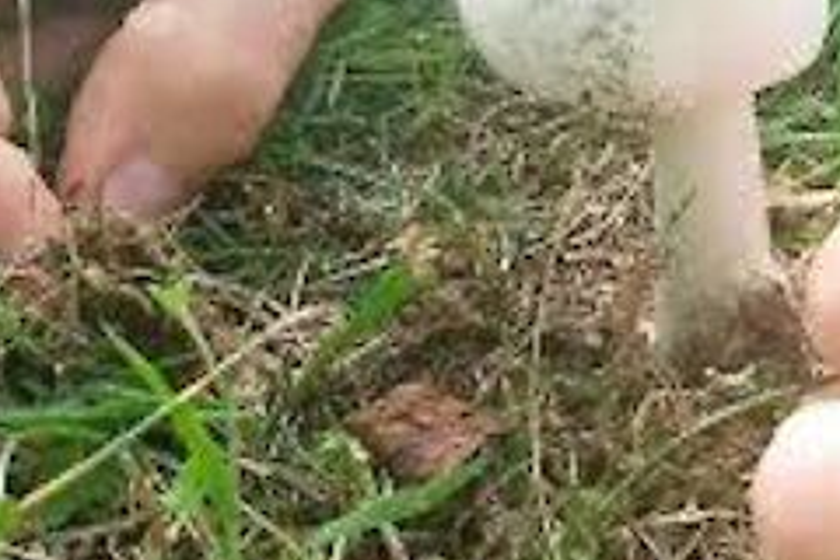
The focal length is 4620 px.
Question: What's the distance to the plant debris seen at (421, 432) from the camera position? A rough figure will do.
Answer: Maybe 86cm.

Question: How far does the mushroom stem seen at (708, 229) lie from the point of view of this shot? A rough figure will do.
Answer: Depth: 86cm.

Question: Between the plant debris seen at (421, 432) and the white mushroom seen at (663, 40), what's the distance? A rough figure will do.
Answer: 10cm or so.

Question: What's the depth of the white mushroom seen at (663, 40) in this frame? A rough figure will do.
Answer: I'd estimate 80cm.

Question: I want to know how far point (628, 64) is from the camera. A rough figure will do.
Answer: Close to 80cm.

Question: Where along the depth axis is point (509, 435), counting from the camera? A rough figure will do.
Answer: 85cm from the camera.

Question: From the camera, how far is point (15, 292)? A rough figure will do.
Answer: Around 88cm.

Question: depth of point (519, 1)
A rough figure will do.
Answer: 81cm, roughly.

